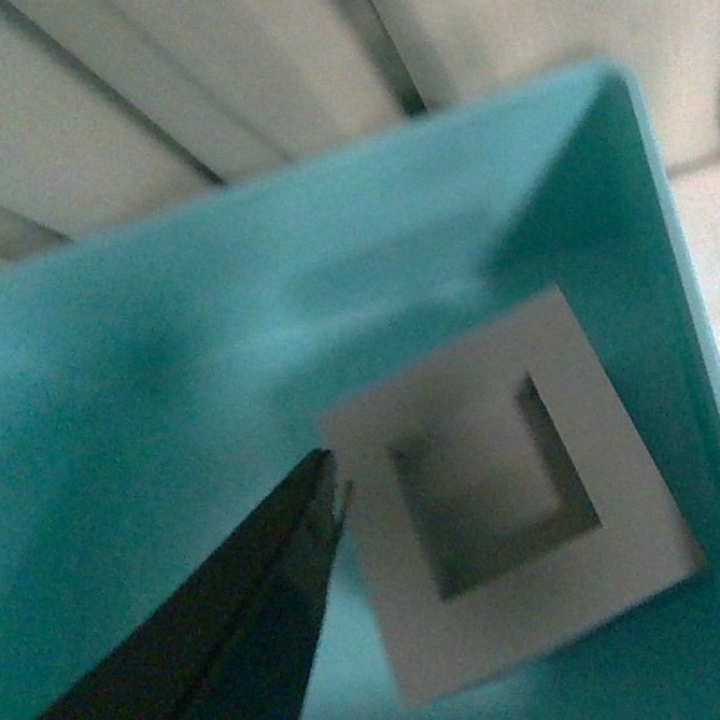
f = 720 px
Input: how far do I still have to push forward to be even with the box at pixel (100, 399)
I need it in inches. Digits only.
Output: 8.4
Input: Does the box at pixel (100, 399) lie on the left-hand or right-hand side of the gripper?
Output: left
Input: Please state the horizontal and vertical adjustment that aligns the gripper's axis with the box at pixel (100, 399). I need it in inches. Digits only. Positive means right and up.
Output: [-7.8, -6.3]
